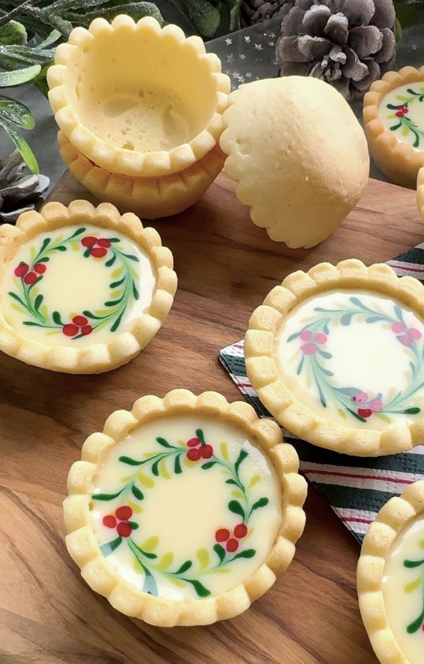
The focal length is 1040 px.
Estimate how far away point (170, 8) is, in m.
0.345
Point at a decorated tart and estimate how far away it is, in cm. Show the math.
Location: (183, 509)
Endpoints: (78, 563), (295, 451)
Size in the image = sqrt((295 - 78)^2 + (563 - 451)^2) = 244 px
Actual size ≈ 5.2 cm
Depth = focal length * actual size / size in the image = 1040 * 5.2 / 244 = 22.2 cm
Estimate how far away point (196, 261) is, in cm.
27.2
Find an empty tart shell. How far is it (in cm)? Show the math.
Location: (138, 96)
Endpoints: (50, 67), (220, 125)
Size in the image = sqrt((220 - 50)^2 + (125 - 67)^2) = 180 px
Actual size ≈ 4.8 cm
Depth = focal length * actual size / size in the image = 1040 * 4.8 / 180 = 27.7 cm
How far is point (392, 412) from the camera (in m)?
0.235
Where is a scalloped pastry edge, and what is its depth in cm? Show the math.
Location: (111, 576)
Endpoints: (81, 574), (290, 445)
Size in the image = sqrt((290 - 81)^2 + (574 - 445)^2) = 246 px
Actual size ≈ 5.2 cm
Depth = focal length * actual size / size in the image = 1040 * 5.2 / 246 = 22.0 cm
